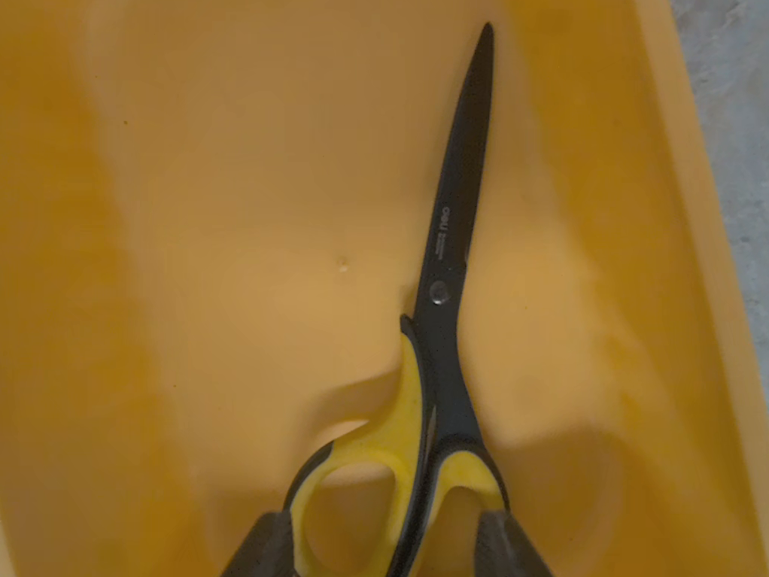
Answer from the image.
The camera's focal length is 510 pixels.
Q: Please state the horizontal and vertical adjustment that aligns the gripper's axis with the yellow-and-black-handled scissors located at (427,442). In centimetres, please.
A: Shift 1.2cm right and 3.3cm down.
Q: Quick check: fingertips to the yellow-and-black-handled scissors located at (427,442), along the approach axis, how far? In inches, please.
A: Approx. 2.0in.
